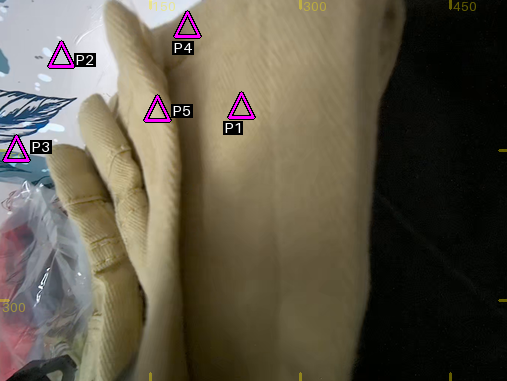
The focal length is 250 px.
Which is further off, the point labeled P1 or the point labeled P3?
Of the point labeled P1 and the point labeled P3, the more remote from the camera is the point labeled P3.
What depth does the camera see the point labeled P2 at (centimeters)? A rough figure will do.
From the lens, the point labeled P2 is about 33 cm away.
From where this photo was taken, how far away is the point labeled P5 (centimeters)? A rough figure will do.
The z-distance from the camera to the point labeled P5 is 7 cm.
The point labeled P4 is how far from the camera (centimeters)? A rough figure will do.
The camera's distance to the point labeled P4 comes out to 7 cm.
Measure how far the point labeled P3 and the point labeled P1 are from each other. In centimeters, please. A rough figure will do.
Straight-line distance, the point labeled P3 to the point labeled P1: 53 cm.
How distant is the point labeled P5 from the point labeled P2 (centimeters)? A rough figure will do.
The distance from the point labeled P2 to the point labeled P5 is 38 cm.
